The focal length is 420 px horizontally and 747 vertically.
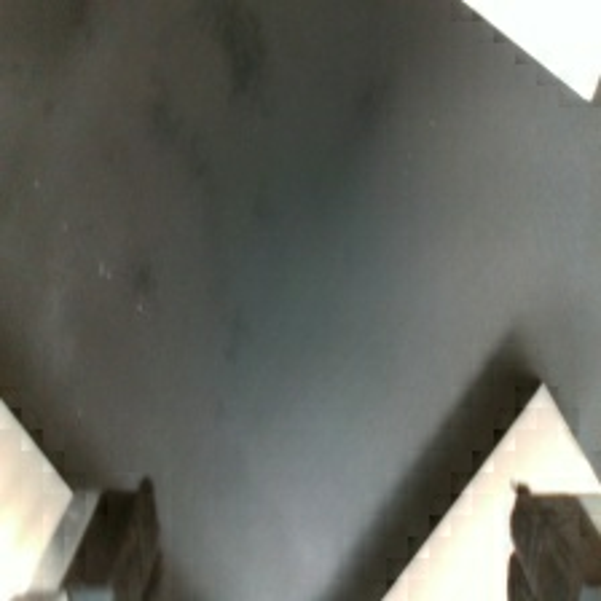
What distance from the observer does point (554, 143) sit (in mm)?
140

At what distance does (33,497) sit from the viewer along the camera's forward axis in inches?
6.50

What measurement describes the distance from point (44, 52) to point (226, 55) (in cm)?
6.2

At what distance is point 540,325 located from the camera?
0.152m

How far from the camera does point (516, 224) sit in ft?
0.477

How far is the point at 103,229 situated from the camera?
154 millimetres

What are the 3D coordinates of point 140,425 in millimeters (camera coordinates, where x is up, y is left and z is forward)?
(-29, 66, 170)

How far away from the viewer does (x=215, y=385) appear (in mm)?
165

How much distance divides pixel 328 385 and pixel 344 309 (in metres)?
0.018

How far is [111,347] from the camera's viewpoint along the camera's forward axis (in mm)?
164

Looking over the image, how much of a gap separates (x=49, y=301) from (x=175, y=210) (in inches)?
2.16

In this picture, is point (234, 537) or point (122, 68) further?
point (234, 537)

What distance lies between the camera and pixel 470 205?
145 mm

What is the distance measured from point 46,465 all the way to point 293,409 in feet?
0.338

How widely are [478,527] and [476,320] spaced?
45 mm

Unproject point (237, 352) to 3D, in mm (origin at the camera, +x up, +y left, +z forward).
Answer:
(-12, 26, 161)

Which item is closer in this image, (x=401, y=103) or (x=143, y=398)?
(x=401, y=103)

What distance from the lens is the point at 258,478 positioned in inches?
6.78

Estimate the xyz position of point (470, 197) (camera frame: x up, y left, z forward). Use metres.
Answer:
(0.019, -0.056, 0.144)

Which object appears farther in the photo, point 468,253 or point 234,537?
point 234,537

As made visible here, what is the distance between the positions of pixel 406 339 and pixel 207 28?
92 millimetres
